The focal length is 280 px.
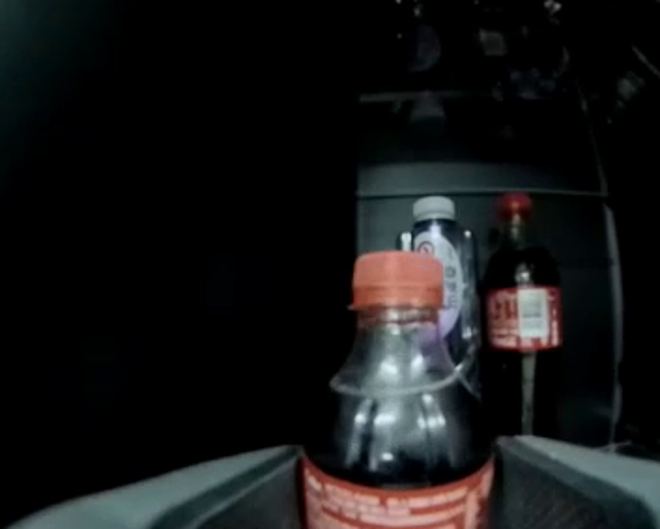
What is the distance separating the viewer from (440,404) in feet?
0.21

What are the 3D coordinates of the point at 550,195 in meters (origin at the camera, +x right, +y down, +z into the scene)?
(0.230, -0.083, 0.244)

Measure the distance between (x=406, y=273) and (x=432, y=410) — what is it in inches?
1.57

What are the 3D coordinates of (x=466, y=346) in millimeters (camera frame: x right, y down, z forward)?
(94, 57, 174)

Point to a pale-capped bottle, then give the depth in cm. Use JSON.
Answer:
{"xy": [434, 232], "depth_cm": 19.7}

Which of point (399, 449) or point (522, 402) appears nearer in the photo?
point (399, 449)

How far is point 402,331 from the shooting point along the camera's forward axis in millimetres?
78

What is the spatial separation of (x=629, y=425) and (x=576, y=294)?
0.487 ft

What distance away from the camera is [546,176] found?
9.81 inches

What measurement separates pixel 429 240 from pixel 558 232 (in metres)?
0.17

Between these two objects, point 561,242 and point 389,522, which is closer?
point 389,522

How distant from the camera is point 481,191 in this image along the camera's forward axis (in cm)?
26.8

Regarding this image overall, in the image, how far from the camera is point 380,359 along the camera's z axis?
0.250 ft

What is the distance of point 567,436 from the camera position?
0.593 feet

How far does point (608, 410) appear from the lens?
0.17 m

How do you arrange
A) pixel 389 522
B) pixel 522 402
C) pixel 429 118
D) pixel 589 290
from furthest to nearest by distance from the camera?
pixel 429 118 → pixel 589 290 → pixel 522 402 → pixel 389 522

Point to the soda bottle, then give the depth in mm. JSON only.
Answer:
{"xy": [397, 395], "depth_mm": 68}

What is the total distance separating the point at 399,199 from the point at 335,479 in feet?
0.90

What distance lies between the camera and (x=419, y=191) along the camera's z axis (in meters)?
0.29
